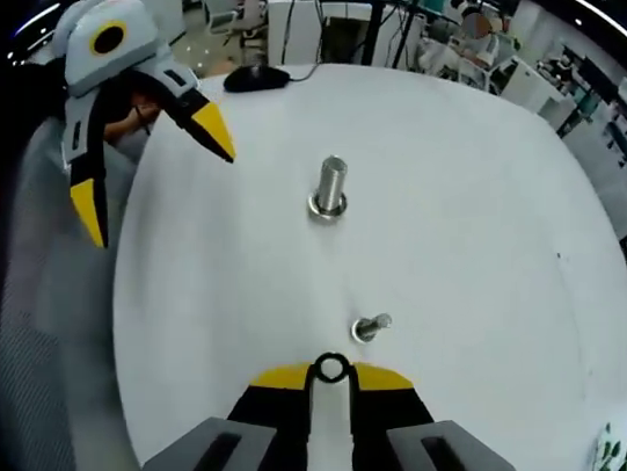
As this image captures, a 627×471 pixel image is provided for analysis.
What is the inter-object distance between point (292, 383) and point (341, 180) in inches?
5.96

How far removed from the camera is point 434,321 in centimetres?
19.4

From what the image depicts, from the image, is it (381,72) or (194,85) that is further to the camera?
(381,72)

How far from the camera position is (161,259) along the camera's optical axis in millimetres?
209

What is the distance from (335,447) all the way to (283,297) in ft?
0.444

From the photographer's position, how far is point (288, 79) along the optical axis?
1.170 ft

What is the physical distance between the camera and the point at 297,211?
0.240 meters

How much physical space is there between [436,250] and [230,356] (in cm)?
21.9

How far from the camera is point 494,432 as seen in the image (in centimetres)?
13.5

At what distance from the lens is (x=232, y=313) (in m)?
0.190

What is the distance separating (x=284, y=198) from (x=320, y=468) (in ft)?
0.828

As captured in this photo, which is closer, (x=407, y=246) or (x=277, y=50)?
(x=407, y=246)

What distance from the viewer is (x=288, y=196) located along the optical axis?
249 mm

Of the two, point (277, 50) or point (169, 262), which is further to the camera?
point (277, 50)

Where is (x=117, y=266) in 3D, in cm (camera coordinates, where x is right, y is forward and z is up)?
(-21.1, 20.1, -2.7)

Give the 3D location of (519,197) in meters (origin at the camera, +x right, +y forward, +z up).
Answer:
(0.328, 0.288, 0.070)

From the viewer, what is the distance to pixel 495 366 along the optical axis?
17.1cm

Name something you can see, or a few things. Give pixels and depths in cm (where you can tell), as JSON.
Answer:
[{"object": "large bolt", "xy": [329, 188], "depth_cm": 19.5}, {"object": "washer", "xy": [332, 355]}, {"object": "small bolt", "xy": [372, 326], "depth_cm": 14.4}]
